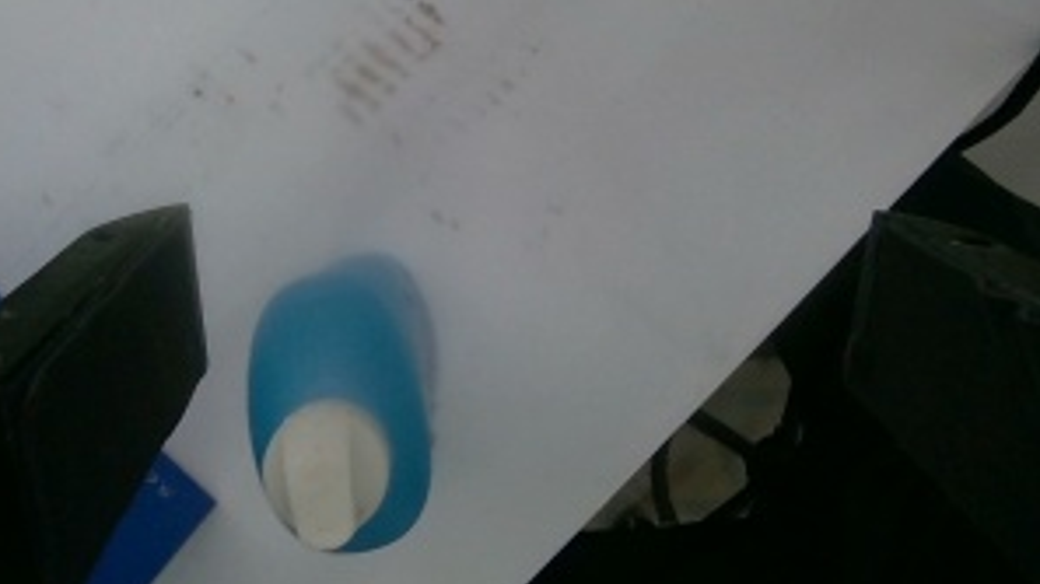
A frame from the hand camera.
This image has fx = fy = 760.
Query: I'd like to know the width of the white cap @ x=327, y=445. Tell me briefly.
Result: My estimate is 32 mm.
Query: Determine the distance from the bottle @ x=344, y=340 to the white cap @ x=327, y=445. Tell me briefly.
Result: I get 39 mm.
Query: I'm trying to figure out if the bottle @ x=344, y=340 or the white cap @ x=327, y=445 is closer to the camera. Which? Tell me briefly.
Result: The white cap is nearer.
